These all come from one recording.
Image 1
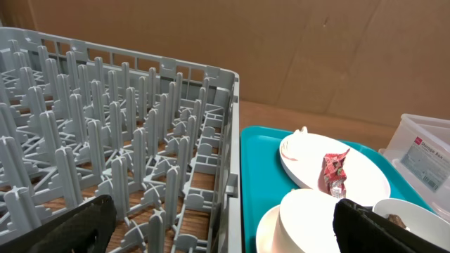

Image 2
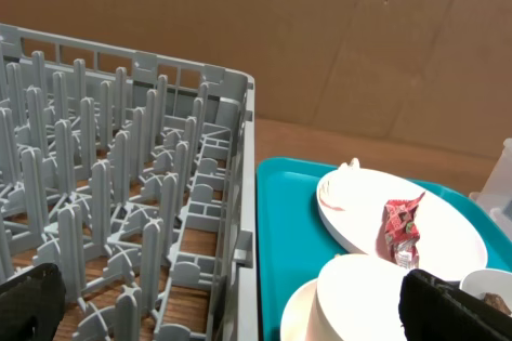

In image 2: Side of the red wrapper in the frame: right.
